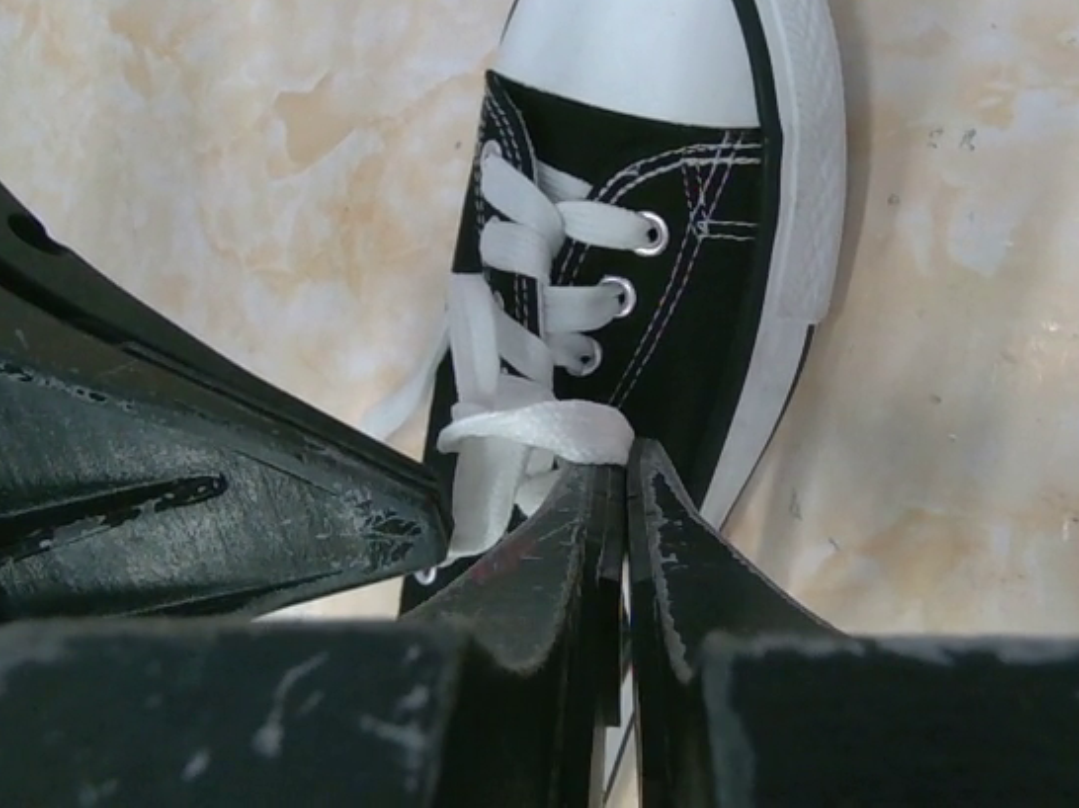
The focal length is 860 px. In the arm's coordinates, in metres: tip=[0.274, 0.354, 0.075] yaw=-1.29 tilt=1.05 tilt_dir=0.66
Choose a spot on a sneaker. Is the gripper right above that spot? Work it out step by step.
Sneaker: pixel (655, 194)
Spot straight below the gripper: (722, 448)
Offset right in the image: about -0.007 m
Offset up in the image: about 0.052 m
Image right, in the arm's axes = (cos(yaw), sin(yaw)) = (cos(-1.29), sin(-1.29)) = (0.277, -0.961)
Image up, in the arm's axes = (-sin(yaw), cos(yaw)) = (0.961, 0.277)
Move = offset right * image right + offset up * image up = -0.007 * (0.277, -0.961) + 0.052 * (0.961, 0.277) = (0.048, 0.021) m
Target = tip + move = (0.274, 0.354) + (0.048, 0.021) = (0.322, 0.375) m
Length of the move = sqrt(0.048^2 + 0.021^2) = 0.052 m
Lined up (within 0.02 m)? 0.052 >= 0.02, so no
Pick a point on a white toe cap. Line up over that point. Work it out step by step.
White toe cap: pixel (625, 38)
Spot straight below the gripper: (722, 448)
Offset right in the image: about -0.010 m
Offset up in the image: about 0.083 m
Image right, in the arm's axes = (cos(yaw), sin(yaw)) = (cos(-1.29), sin(-1.29)) = (0.277, -0.961)
Image up, in the arm's axes = (-sin(yaw), cos(yaw)) = (0.961, 0.277)
Move = offset right * image right + offset up * image up = -0.010 * (0.277, -0.961) + 0.083 * (0.961, 0.277) = (0.077, 0.033) m
Target = tip + move = (0.274, 0.354) + (0.077, 0.033) = (0.351, 0.387) m
Length of the move = sqrt(0.077^2 + 0.033^2) = 0.084 m
Lined up before the move (within 0.02 m)? 0.084 >= 0.02, so no
